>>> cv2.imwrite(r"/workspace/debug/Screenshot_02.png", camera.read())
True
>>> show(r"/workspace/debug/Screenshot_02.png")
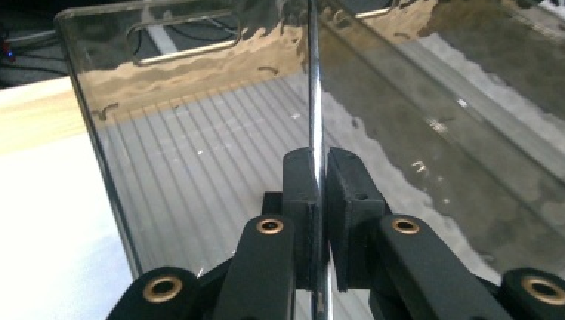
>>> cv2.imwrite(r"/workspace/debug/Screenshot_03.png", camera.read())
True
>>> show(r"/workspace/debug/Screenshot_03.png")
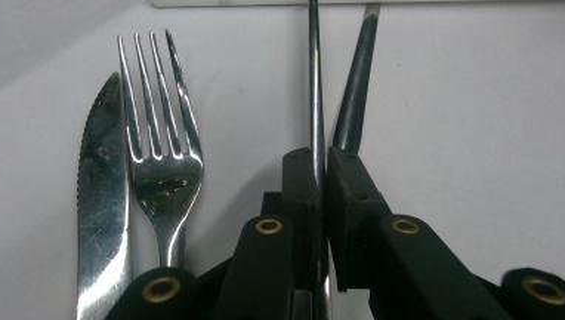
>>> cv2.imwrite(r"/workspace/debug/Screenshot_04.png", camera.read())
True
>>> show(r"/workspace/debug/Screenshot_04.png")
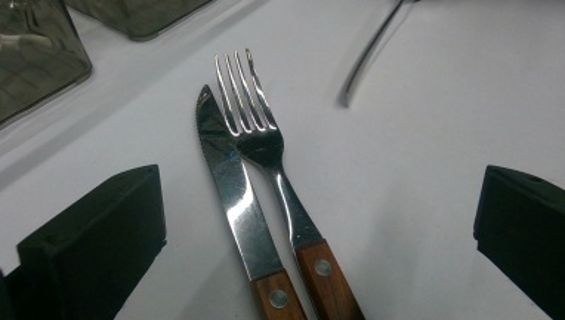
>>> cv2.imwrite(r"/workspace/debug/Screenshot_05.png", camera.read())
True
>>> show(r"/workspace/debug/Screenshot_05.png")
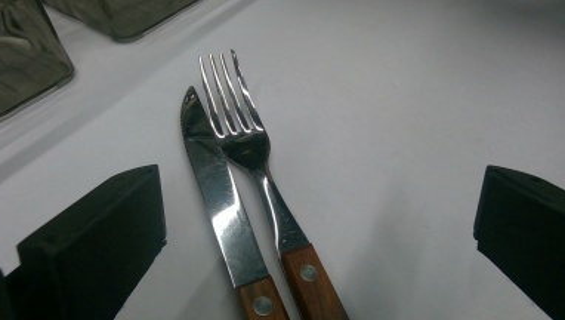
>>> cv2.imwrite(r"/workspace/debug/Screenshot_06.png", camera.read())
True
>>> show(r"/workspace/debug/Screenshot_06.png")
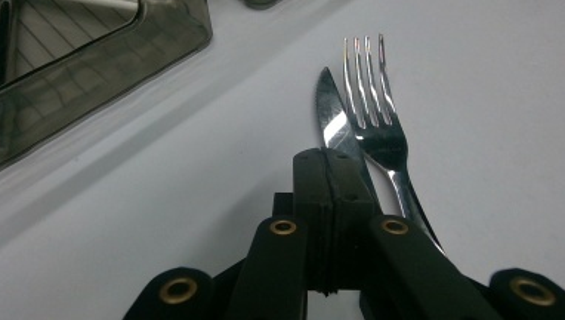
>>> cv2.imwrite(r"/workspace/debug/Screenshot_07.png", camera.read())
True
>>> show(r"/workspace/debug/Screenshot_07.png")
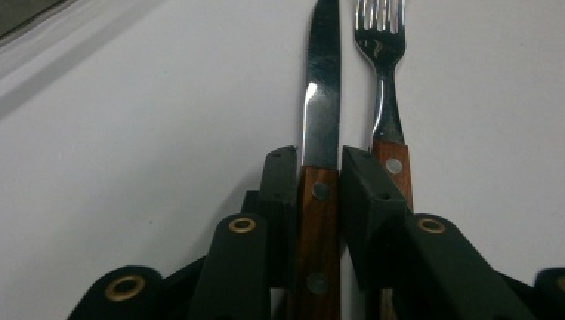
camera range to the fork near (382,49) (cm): 14.4
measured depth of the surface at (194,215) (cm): 10.9
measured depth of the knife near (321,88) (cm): 11.9
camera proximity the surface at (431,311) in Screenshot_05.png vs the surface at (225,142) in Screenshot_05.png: surface at (431,311) in Screenshot_05.png
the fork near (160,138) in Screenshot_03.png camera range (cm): 11.5
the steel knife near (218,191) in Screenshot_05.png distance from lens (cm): 13.5
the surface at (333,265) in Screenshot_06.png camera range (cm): 7.8
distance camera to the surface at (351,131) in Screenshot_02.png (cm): 23.2
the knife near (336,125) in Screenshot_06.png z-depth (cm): 14.9
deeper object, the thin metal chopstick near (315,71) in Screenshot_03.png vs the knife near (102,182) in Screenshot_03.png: thin metal chopstick
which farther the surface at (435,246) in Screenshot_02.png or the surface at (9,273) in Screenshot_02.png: surface at (9,273) in Screenshot_02.png
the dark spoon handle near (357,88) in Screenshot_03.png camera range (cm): 13.3
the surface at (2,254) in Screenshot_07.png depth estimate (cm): 10.0
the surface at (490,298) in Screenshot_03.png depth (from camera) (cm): 5.0
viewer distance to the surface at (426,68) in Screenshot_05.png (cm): 20.7
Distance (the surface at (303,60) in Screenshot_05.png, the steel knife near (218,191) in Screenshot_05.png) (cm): 10.8
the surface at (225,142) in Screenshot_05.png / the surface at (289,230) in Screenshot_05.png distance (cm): 5.3
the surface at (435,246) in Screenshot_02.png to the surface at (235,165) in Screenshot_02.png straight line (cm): 17.6
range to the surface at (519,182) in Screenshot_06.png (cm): 14.0
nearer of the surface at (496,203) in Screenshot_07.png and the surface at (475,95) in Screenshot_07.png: surface at (496,203) in Screenshot_07.png
